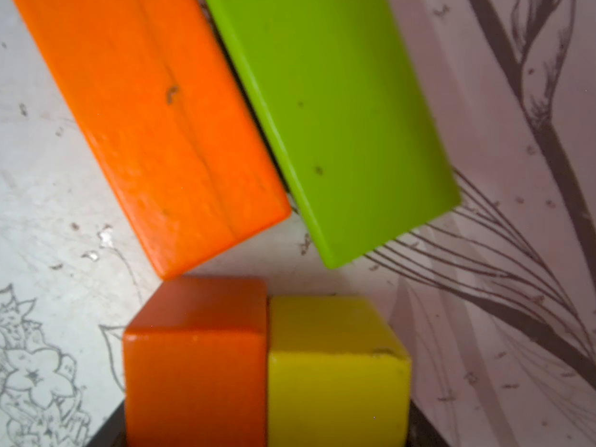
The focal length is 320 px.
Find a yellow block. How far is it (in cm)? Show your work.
Location: (338, 365)
Opposite edges: (267, 398), (409, 399)
Span in the image = √((409 - 267)² + (399 - 398)²) = 142 px
Real span ≈ 2.9 cm
Distance = focal length × real span / span in the image = 320 × 2.9 / 142 = 6.5 cm
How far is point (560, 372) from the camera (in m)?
0.101
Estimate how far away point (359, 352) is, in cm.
6.6
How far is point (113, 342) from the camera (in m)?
0.097
